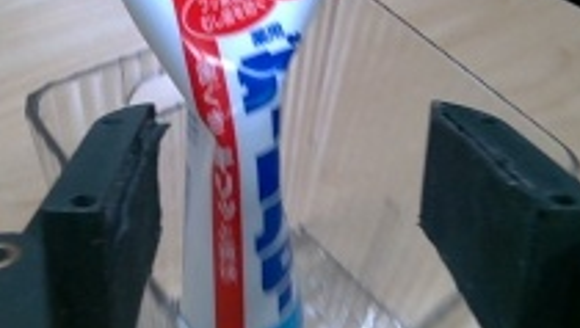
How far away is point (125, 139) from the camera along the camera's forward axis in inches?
3.41

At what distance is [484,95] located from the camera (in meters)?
0.169

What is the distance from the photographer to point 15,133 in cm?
28.2

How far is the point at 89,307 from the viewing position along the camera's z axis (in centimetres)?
7.1

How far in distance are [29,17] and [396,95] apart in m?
0.260

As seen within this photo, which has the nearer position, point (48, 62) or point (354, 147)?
point (354, 147)

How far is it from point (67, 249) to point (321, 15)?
0.144 metres

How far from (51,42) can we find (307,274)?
206mm

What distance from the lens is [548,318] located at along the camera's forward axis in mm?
79

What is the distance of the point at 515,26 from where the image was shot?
415mm

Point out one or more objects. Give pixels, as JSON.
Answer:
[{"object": "white toothpaste tube", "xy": [238, 186]}, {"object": "clear ribbed container", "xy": [363, 62]}]

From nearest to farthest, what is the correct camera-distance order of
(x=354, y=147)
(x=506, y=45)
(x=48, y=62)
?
(x=354, y=147), (x=48, y=62), (x=506, y=45)

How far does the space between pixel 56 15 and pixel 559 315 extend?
34.8cm

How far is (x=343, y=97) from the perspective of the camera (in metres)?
0.210

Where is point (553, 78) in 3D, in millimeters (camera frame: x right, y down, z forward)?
(158, -53, 375)

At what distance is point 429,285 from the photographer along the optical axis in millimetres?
216

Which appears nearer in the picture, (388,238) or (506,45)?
(388,238)

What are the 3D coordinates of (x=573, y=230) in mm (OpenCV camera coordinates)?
(33, 8, 75)
